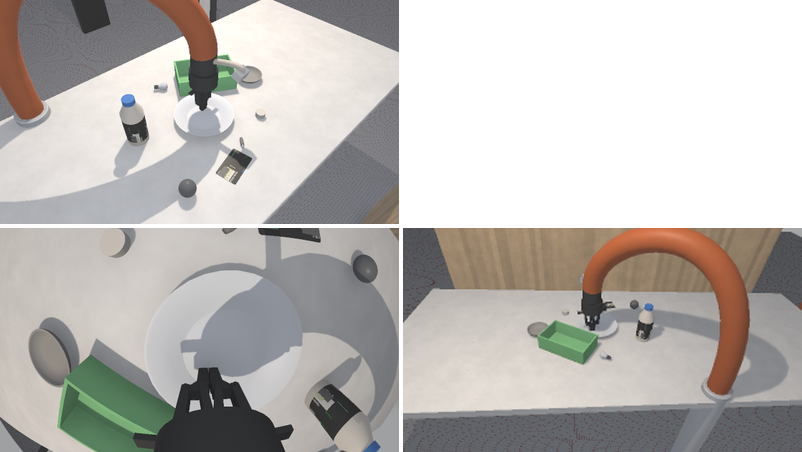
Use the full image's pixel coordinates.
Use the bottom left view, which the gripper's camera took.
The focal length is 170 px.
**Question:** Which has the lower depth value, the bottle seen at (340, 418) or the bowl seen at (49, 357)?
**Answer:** the bottle

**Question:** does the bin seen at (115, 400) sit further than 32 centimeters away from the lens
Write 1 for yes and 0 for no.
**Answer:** 0

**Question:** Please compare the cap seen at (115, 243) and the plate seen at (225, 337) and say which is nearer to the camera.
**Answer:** the cap

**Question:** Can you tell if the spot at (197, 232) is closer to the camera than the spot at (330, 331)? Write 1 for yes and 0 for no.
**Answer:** 1

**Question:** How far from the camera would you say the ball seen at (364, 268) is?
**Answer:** roughly 11.7 centimeters

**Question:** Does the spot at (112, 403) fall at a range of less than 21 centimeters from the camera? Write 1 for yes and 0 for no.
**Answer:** 1

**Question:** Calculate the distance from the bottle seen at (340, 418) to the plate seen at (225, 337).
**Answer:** roughly 18.3 centimeters

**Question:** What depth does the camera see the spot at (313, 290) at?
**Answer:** roughly 15.6 centimeters

